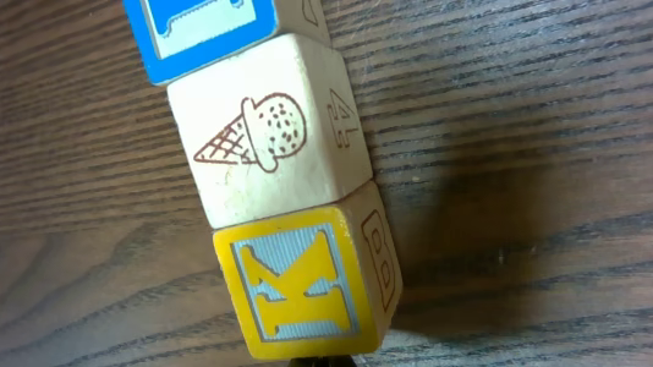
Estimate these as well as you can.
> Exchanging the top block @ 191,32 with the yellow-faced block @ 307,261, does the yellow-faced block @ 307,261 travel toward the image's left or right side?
left
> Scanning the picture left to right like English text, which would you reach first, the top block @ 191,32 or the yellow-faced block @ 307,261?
the top block
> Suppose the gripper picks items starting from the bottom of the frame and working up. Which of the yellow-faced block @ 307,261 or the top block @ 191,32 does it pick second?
the top block
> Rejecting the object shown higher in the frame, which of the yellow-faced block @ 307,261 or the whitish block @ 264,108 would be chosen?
the yellow-faced block
